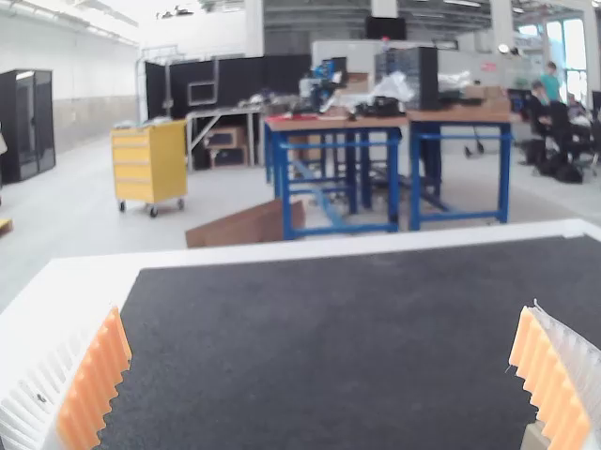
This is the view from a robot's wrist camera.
Operator: What distance separates the blue-legged table at (338, 121) from the camera? A rough figure will do. Don't use digits.
Robot: Three hundred one centimetres.
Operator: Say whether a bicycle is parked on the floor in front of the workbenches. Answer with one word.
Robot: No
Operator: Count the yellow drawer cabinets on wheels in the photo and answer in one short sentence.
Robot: There is one yellow drawer cabinet on wheels.
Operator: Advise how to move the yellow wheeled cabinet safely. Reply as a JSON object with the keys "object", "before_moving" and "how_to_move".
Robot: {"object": "yellow wheeled cabinet", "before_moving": "close all drawers and release any caster brakes", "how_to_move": "push it slowly on its wheels over clear floor rather than lifting it"}
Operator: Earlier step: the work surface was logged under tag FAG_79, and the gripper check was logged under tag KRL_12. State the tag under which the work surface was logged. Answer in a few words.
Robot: Tag FAG_79
